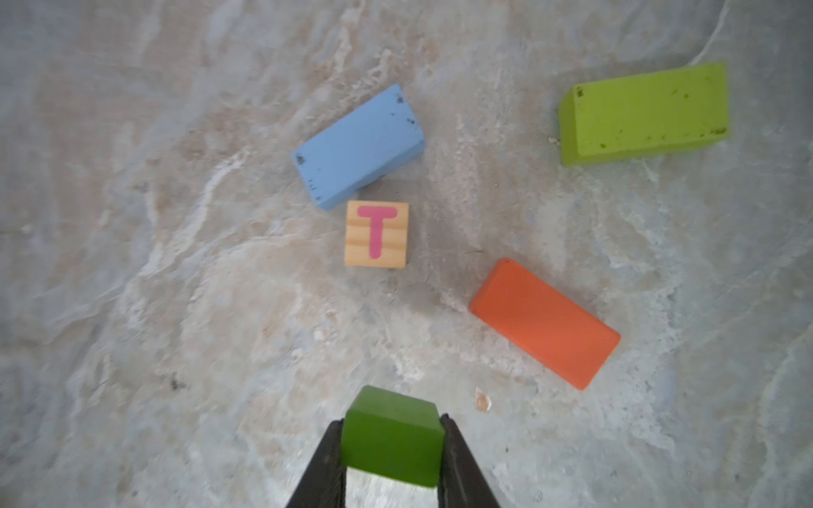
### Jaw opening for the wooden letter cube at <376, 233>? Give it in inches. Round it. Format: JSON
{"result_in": 1}

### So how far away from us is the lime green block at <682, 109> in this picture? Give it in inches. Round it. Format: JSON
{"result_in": 5}

